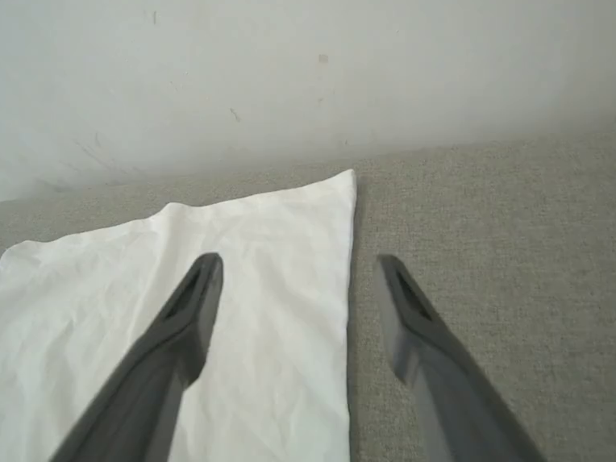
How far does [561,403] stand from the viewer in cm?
18.8

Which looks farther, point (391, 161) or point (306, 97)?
point (306, 97)

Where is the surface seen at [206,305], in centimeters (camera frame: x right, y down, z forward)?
(-2.3, 1.7, 9.1)

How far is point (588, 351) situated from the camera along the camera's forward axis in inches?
7.81

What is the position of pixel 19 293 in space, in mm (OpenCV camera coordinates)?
(-254, 55, 344)

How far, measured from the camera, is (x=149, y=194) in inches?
16.26

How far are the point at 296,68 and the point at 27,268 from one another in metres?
0.324

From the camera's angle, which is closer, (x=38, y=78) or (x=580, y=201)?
(x=580, y=201)

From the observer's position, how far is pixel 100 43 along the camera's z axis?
0.418 m

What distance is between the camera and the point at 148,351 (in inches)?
3.01

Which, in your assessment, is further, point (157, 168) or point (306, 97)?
point (157, 168)

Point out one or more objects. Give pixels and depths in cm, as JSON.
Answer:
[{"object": "white cloth", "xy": [238, 313], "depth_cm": 26.8}]

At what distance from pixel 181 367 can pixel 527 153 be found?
30.7 cm

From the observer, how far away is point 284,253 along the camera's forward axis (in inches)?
11.46

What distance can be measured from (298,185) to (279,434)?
20.1 centimetres

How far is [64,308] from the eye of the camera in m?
0.317

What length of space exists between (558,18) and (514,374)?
300 mm

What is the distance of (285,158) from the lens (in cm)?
50.5
